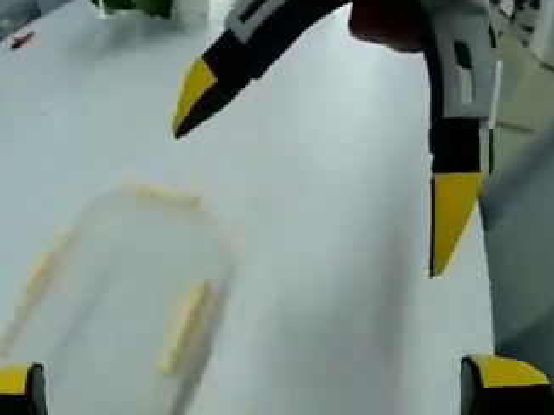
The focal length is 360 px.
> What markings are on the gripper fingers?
Yellow tips with black bands
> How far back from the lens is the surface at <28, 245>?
Around 29.7 cm.
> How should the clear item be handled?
Grip it gently by an edge
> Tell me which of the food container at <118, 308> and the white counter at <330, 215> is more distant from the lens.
The white counter.
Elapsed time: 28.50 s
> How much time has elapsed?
28.50 s
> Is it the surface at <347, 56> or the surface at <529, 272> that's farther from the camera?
The surface at <347, 56>.
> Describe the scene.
A gripper with dark fingers and yellow tips is held over a white surface. A blurry, see-through item with pale yellow pieces along its edges lies on the left. Something green is at the top, and the area to the right is grey and cluttered.
